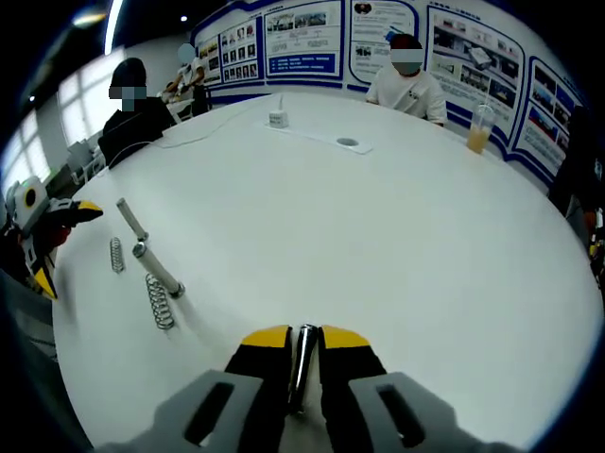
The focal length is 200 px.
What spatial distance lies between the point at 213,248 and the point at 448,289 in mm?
217

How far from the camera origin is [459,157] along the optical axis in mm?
362

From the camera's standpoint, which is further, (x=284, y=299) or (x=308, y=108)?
(x=308, y=108)

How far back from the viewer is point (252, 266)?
0.519ft

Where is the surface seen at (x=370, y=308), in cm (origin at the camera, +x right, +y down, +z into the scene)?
(4.7, 5.5, 13.3)

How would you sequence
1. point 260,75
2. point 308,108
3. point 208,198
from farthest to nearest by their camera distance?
point 260,75, point 308,108, point 208,198

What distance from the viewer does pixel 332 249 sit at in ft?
0.559

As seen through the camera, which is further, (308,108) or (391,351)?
(308,108)

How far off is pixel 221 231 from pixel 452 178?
36.6 centimetres

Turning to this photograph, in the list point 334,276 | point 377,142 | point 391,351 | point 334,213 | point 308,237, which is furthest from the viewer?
point 377,142

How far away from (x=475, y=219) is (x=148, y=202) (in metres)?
0.469

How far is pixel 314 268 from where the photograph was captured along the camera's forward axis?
0.515ft

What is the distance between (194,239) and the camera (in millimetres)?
178

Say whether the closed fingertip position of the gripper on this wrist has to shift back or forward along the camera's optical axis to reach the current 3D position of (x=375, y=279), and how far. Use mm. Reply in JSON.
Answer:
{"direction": "forward", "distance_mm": 24}

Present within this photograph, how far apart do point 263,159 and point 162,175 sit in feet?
0.642

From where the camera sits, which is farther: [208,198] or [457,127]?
[457,127]

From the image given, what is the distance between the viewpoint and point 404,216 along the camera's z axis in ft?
0.658

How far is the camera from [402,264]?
0.517 feet

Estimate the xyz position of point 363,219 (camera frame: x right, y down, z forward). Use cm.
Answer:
(5.8, -1.4, 19.6)

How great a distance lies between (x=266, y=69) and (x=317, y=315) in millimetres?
3060

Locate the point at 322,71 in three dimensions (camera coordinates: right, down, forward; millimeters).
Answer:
(189, -1813, 1679)

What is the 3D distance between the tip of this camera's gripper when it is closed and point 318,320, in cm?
0.5

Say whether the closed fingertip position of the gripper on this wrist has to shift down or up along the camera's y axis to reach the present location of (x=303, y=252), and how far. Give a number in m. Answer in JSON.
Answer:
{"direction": "up", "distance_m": 0.045}

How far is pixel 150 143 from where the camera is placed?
45.8 cm

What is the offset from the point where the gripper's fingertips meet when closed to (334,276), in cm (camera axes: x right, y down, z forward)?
(1.8, -2.8, 2.7)

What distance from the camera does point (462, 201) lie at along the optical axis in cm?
22.8

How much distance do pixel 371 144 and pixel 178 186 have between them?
343mm
